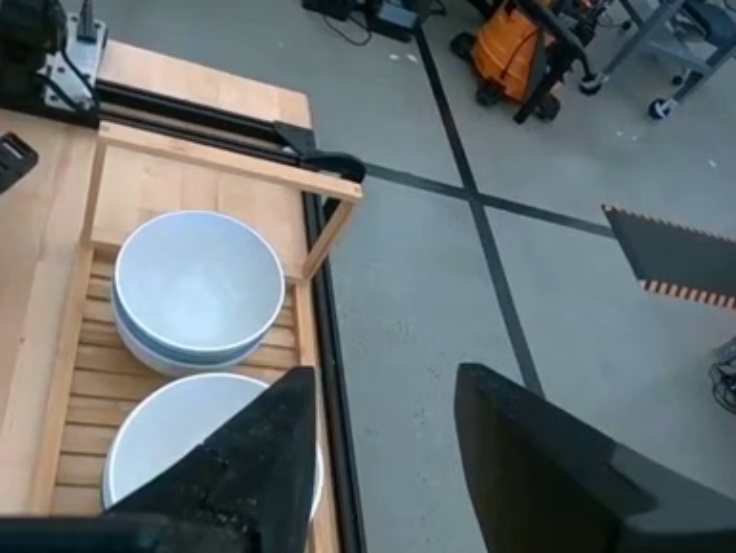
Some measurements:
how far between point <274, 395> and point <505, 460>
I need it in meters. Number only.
0.033
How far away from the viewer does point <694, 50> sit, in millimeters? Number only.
3942
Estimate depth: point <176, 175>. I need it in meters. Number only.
0.743
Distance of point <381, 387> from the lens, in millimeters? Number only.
1752
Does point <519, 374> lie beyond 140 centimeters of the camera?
Yes
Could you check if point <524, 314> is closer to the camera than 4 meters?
Yes
